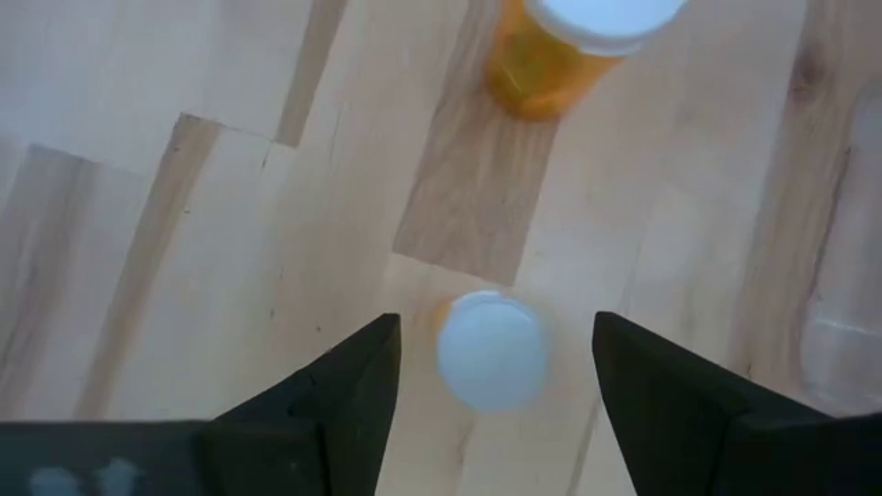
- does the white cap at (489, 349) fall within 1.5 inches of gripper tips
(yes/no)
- yes
